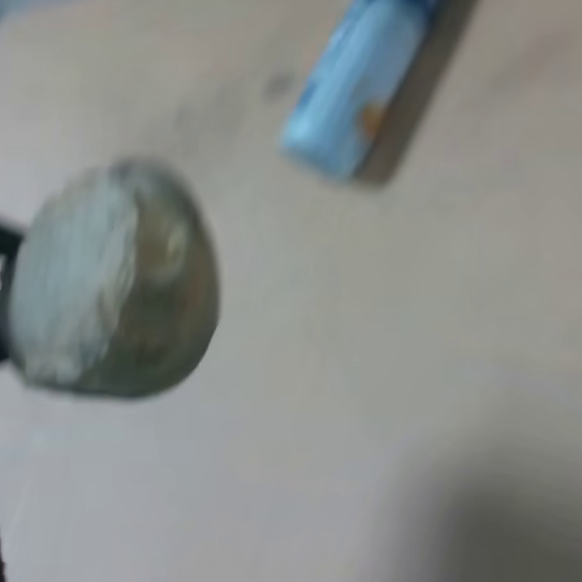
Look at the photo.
1. Would you need to slide right to line up with the white bottle?
yes
2. find the forward offset of the white bottle from the fingertips along the tool axis
In centimetres, please. Tell me briefly.
About 36.0 cm, forward only.
